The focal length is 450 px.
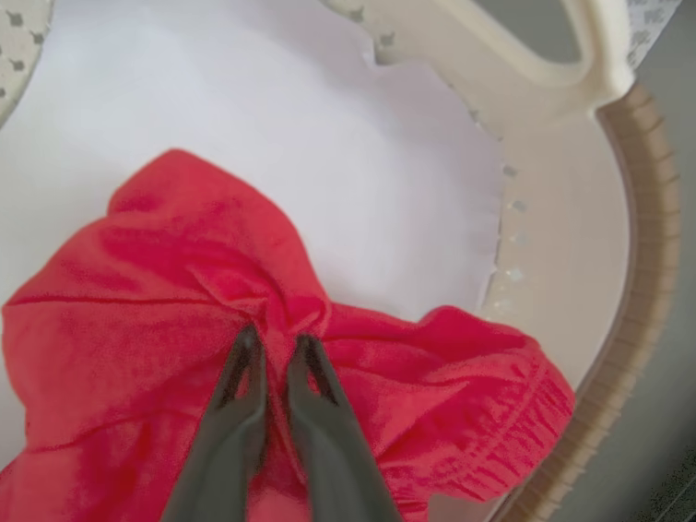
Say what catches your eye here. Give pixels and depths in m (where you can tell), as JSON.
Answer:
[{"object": "red garment", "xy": [138, 355]}, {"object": "white liner", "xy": [231, 70], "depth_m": 0.175}, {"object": "cream-white basket", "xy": [562, 228], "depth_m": 0.182}]

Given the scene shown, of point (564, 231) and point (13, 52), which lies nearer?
point (13, 52)

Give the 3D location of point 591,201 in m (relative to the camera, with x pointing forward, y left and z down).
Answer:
(0.163, -0.078, -0.019)

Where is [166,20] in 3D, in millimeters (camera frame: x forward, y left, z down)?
(153, 64, -86)

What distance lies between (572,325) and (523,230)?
0.04m

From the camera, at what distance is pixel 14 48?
11.7 cm

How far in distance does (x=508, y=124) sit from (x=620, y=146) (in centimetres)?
3.6

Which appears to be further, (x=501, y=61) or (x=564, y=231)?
(x=564, y=231)

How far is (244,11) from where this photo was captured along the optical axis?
16.0 centimetres

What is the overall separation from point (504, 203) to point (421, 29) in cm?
8.8

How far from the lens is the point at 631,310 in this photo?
162 millimetres

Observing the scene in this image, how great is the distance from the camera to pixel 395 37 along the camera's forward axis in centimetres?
15.3

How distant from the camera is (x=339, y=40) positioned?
0.17 m

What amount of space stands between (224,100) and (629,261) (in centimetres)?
15.5

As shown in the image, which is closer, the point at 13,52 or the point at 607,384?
the point at 13,52

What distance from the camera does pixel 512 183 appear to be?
194 mm

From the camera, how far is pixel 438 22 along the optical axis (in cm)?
13.5

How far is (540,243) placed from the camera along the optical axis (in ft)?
0.64
